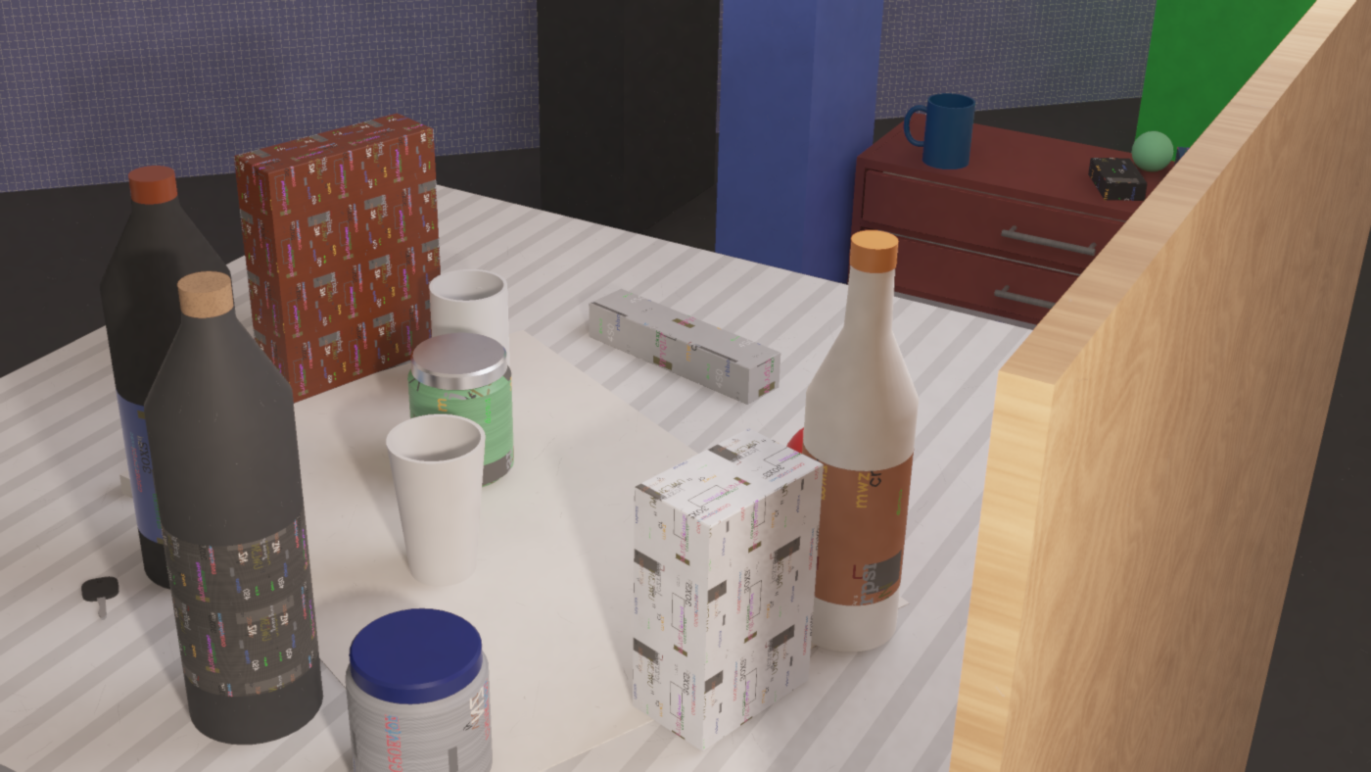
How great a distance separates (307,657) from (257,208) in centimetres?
47.5

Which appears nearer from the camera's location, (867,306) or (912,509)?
(867,306)

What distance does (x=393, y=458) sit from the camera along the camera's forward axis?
47.66 inches

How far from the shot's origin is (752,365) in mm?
1503

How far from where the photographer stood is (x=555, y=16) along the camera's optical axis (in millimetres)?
3694

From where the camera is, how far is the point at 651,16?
371.2 cm

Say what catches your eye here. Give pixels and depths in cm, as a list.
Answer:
- box [685, 346]: 154.2 cm
- key [100, 592]: 124.0 cm

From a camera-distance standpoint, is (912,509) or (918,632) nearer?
(918,632)

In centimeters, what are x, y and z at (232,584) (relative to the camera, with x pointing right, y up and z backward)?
(-27.9, -12.2, -104.1)

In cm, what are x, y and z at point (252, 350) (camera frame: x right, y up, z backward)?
(-25.8, 2.1, -100.9)

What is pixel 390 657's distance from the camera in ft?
3.359

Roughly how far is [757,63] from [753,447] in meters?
1.679

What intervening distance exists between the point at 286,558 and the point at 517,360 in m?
0.550

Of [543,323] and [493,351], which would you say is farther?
[543,323]

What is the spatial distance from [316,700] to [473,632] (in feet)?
0.493

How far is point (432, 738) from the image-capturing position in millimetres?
1017

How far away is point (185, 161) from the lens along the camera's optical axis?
4160mm

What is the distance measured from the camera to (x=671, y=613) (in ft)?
3.528
